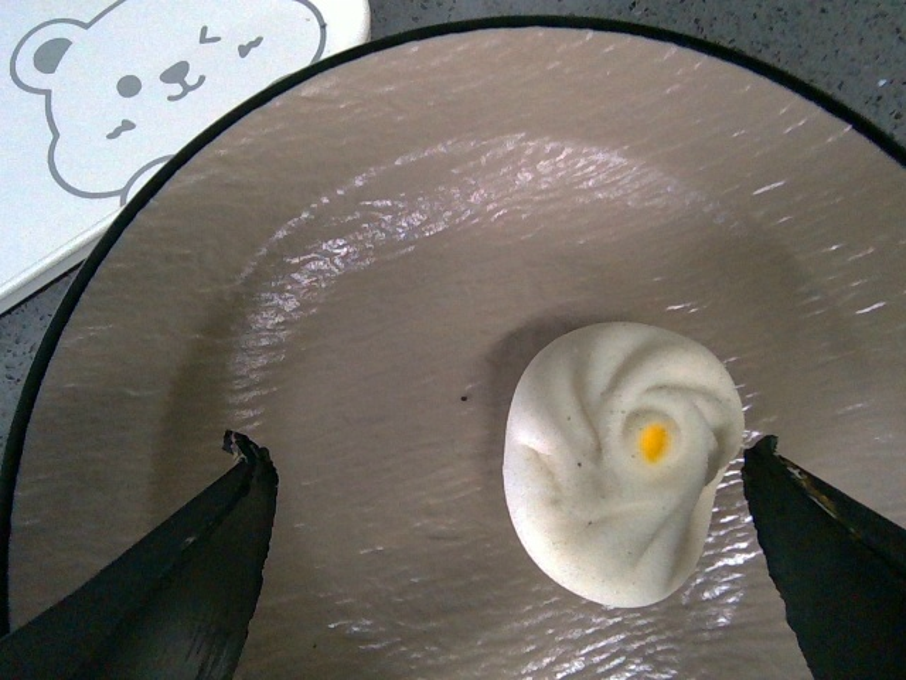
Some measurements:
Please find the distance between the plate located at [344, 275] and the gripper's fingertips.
7.1 cm
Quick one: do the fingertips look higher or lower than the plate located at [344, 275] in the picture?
lower
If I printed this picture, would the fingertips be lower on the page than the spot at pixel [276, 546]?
no
